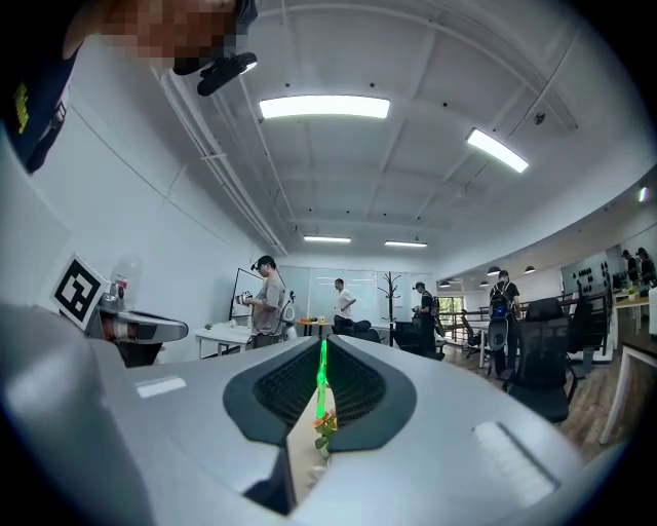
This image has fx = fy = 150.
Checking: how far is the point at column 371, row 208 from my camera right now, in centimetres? Its depth is about 398 centimetres.
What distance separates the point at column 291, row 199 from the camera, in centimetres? I'd estimate 381 centimetres.
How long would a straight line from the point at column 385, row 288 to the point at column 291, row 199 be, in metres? I get 3.84 metres.
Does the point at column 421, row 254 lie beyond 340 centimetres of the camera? Yes.
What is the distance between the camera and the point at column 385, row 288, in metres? Estimated at 4.75 metres.
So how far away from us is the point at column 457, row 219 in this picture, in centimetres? The depth is 379 centimetres.
